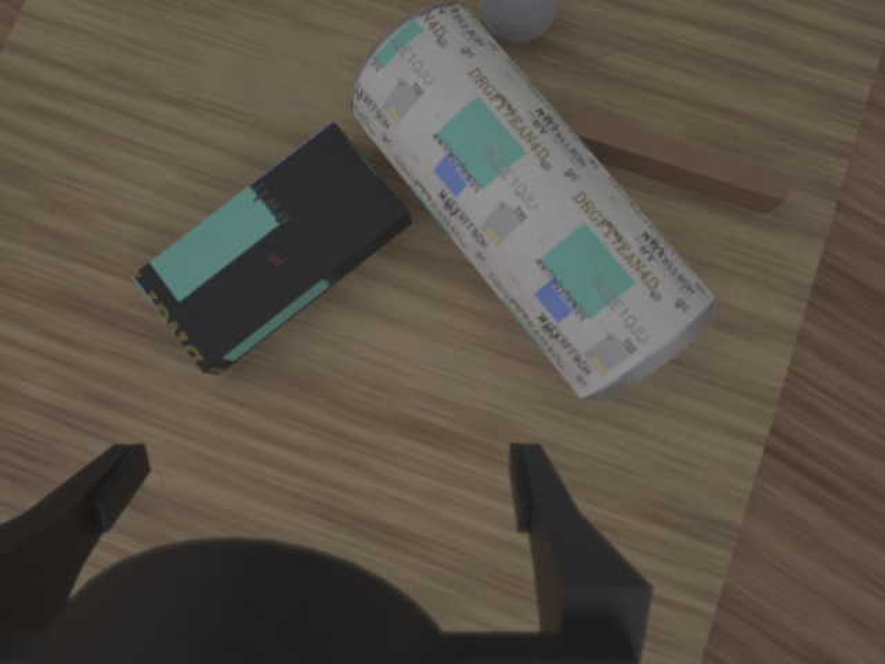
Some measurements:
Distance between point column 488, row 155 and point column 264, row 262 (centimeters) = 9.0
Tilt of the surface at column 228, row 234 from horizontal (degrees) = 0
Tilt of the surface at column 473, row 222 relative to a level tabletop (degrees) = 52
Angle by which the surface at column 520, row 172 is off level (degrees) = 5
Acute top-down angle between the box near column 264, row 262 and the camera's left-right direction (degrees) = 39
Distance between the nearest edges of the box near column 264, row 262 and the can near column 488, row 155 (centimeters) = 0.7
